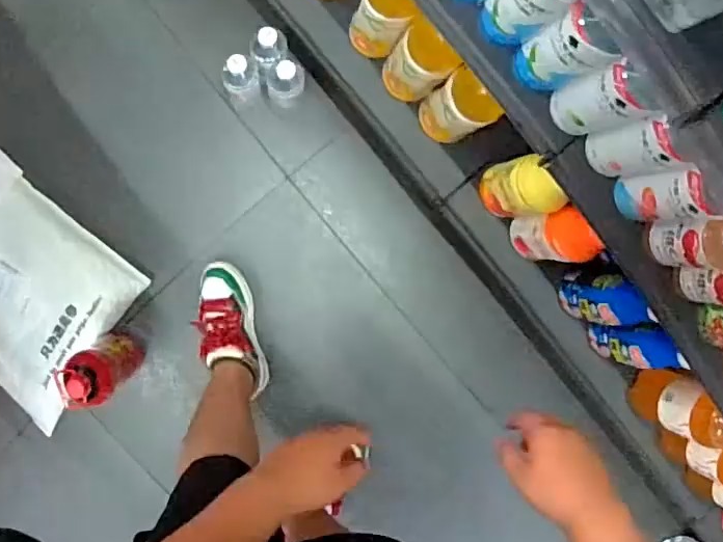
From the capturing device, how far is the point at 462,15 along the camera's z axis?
27.68 inches

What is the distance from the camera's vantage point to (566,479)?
18.61 inches

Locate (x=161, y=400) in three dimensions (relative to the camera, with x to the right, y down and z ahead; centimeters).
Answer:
(-39.8, 25.0, 120.0)

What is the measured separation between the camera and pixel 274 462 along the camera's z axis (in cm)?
53.4

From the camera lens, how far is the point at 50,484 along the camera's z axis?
4.182 ft

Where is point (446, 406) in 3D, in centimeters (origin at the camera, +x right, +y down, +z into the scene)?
(17.0, 27.9, 128.6)

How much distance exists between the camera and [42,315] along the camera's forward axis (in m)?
1.11

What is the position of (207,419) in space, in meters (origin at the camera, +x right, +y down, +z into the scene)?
(-0.239, 0.223, 0.938)

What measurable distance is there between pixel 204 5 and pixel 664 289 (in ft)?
3.29

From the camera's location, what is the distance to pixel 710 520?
3.910 ft

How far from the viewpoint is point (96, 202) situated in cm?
115.6

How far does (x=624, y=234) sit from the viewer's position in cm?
75.4

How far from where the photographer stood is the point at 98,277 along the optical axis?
3.685 ft
